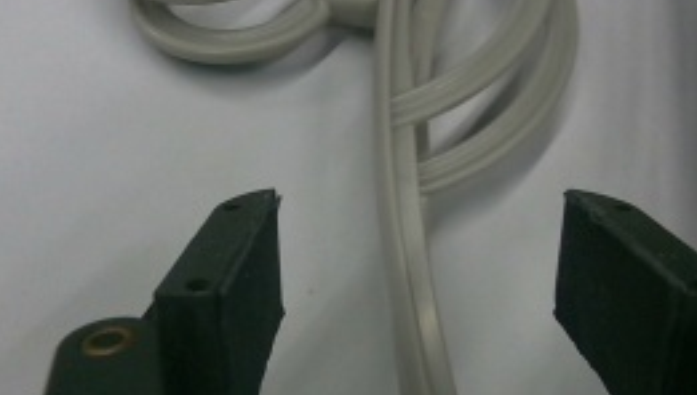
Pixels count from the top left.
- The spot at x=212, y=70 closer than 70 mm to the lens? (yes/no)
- no
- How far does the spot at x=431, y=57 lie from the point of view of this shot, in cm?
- Its depth is about 17.5 cm.
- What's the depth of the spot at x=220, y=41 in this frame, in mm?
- Close to 175 mm.
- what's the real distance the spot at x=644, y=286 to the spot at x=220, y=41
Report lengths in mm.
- It comes to 139 mm.
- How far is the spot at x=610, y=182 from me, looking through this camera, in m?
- Close to 0.170 m.
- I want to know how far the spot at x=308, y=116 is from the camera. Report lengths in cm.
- 17.4 cm from the camera.
